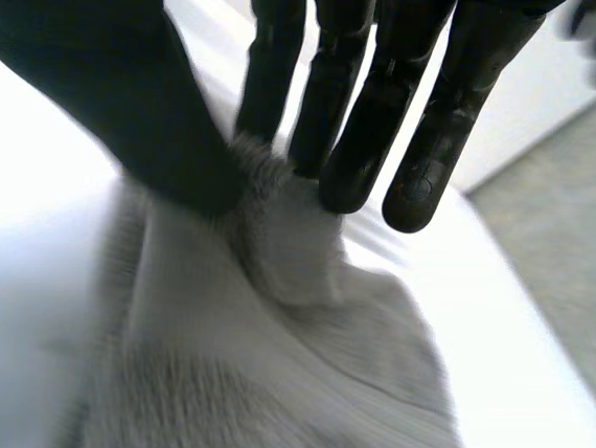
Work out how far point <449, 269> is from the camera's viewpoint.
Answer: Around 0.483 meters
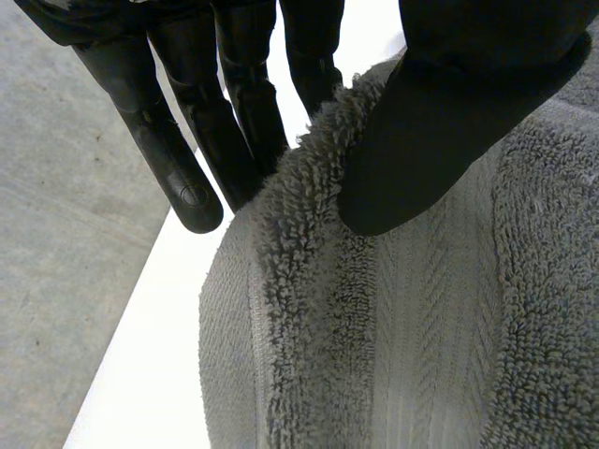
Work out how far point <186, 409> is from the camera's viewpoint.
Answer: Around 0.378 meters
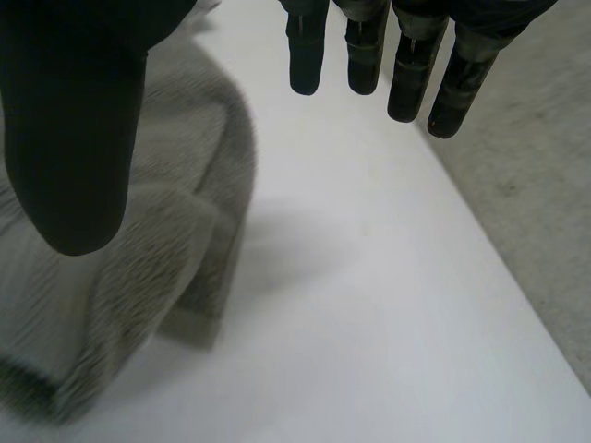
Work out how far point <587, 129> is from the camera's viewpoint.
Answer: Around 0.529 meters
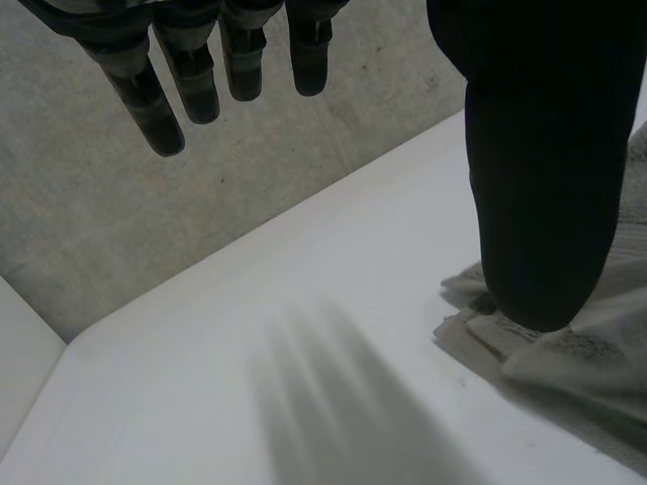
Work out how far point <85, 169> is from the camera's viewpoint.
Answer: Around 0.606 meters
